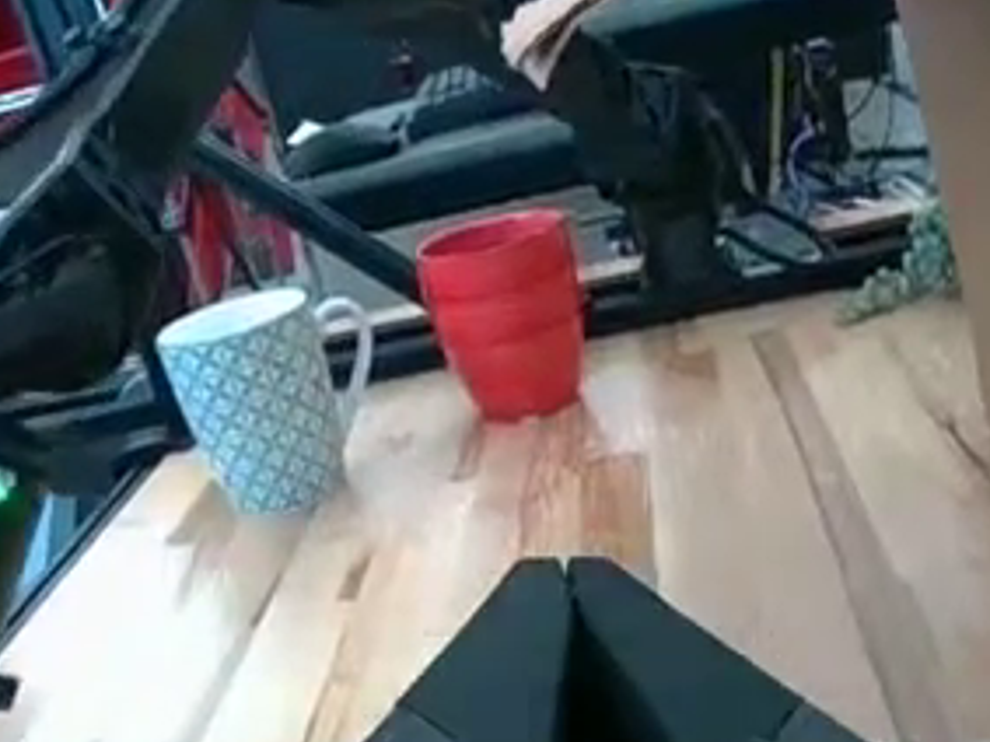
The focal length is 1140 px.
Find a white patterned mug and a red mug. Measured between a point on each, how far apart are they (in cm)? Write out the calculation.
White patterned mug: pixel (274, 404), depth ≈ 59.7 cm
Red mug: pixel (508, 313), depth ≈ 63.8 cm
Difference across the image ≈ 13.4 cm
Depth difference = 63.8 - 59.7 = 4.1 cm
Distance = √(difference across the image² + depth difference²) = √(13.4² + 4.1²) = 14.0 cm
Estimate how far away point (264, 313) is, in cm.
59.7
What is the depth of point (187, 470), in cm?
71.7
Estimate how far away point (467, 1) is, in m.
0.491
